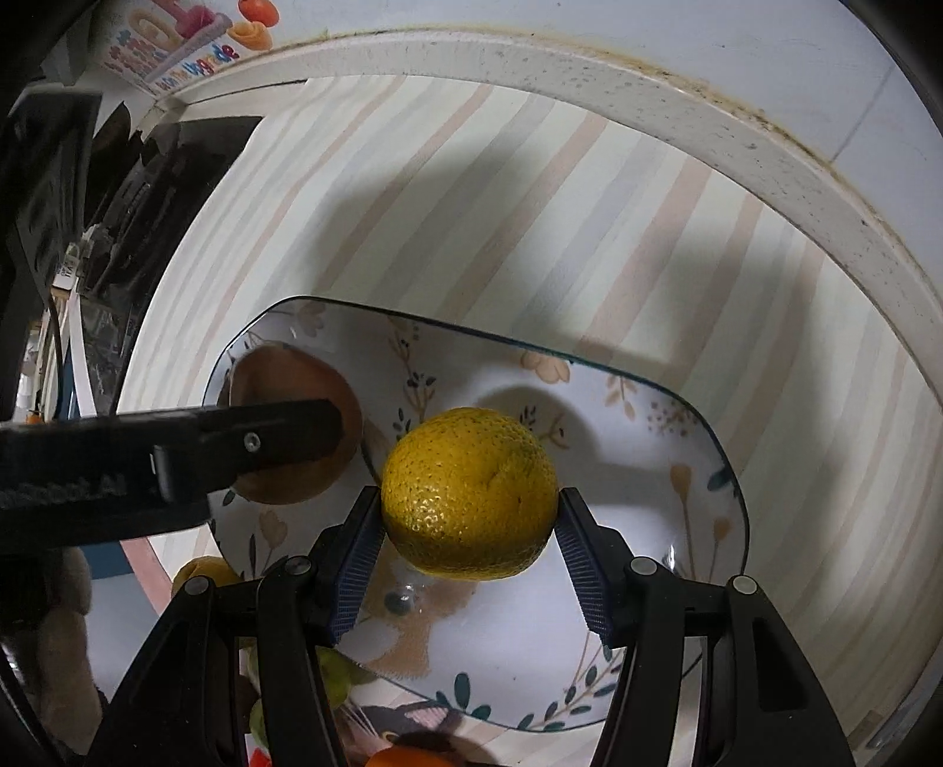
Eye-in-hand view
<question>Measure the width of the yellow-green citrus fruit at column 469, row 493 from the image. [cm]</question>
<answer>5.2 cm</answer>
<question>How far is the apple at column 283, row 384 from where the picture was taken, in cm?</question>
<answer>11.5 cm</answer>
